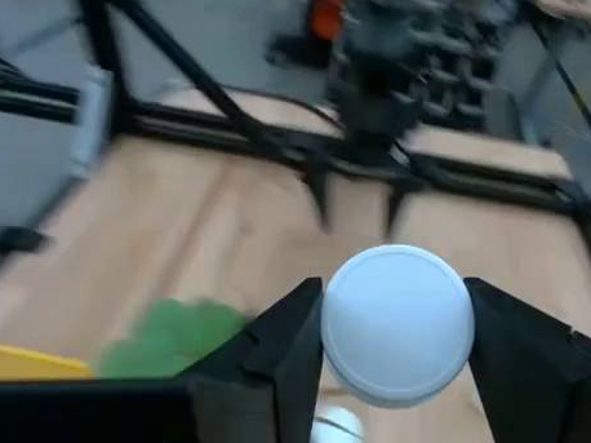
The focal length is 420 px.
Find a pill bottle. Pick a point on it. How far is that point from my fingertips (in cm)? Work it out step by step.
Where the fingertips would meet: pixel (390, 295), depth ≈ 10.9 cm
Pill bottle: pixel (396, 323), depth ≈ 10.3 cm
Ahead = object depth − fingertip depth = 10.3 − 10.9 = -0.6 cm
Right of the fingertips ≈ 0.1 cm
Down from the fingertips ≈ 0.6 cm
Distance = √(ahead² + right² + down²) = √((-0.6)² + 0.1² + 0.6²) = 0.9 cm
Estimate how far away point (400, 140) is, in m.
0.424
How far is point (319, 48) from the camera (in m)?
2.749
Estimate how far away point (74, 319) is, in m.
0.436
